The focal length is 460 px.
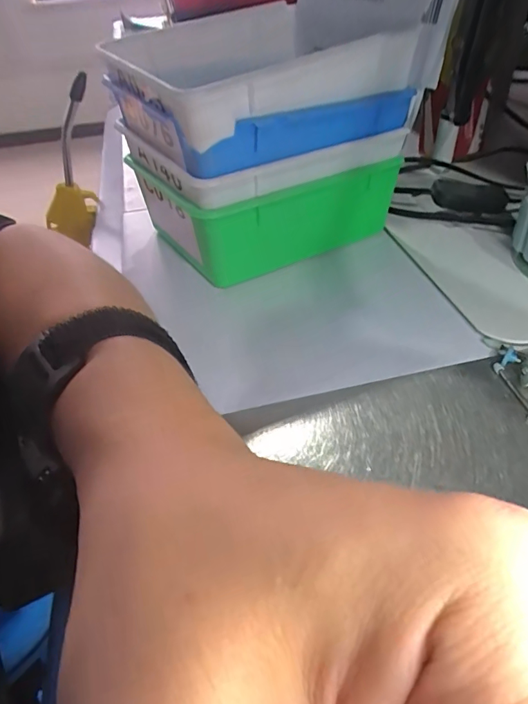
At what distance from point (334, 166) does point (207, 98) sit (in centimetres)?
10.9

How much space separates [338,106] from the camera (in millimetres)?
283

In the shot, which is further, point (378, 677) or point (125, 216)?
point (125, 216)

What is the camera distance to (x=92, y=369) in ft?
0.471

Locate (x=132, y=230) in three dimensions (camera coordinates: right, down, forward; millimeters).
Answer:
(-118, -109, 418)

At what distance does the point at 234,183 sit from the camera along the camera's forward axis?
0.898 ft

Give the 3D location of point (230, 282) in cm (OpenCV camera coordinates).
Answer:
(-2.4, -5.0, 33.4)

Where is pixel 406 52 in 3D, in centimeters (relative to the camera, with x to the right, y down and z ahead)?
(9.0, -18.9, 29.2)

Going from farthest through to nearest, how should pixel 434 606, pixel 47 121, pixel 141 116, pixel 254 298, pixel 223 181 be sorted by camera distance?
pixel 47 121 > pixel 254 298 > pixel 141 116 > pixel 223 181 > pixel 434 606

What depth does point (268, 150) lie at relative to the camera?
0.271 metres

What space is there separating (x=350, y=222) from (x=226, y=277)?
0.105 meters

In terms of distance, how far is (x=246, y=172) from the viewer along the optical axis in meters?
0.273

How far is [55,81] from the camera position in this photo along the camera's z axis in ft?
1.146

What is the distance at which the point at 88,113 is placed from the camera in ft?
1.484

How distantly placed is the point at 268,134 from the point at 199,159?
4.1 centimetres

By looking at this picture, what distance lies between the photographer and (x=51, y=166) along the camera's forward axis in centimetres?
57.3

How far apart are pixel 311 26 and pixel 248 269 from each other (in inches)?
8.07

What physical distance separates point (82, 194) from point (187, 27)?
0.681ft

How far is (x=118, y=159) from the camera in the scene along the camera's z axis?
564 mm

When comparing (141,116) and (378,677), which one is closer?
(378,677)

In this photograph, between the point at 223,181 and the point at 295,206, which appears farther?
the point at 295,206

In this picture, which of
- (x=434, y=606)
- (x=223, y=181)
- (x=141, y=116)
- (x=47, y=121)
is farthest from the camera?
(x=47, y=121)
